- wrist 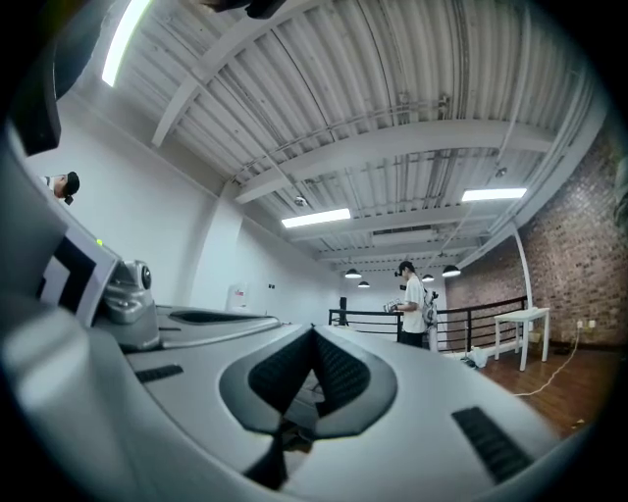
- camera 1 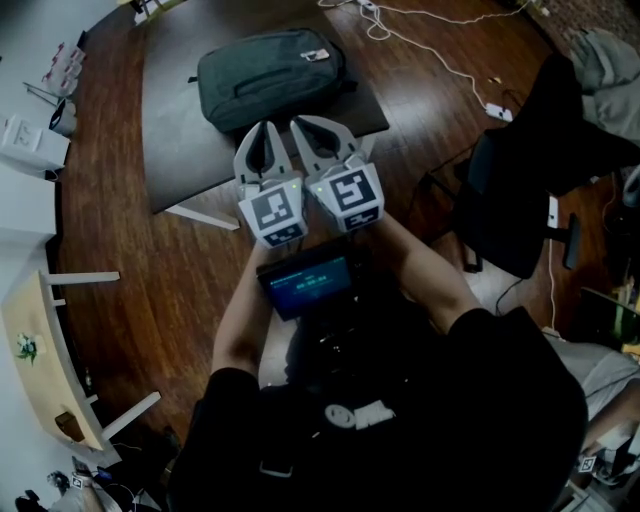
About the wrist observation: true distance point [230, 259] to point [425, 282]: 5.77 m.
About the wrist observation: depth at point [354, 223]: 3.31 m.
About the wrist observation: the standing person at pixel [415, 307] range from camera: 1.45 m.
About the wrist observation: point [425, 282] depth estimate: 4.38 m.
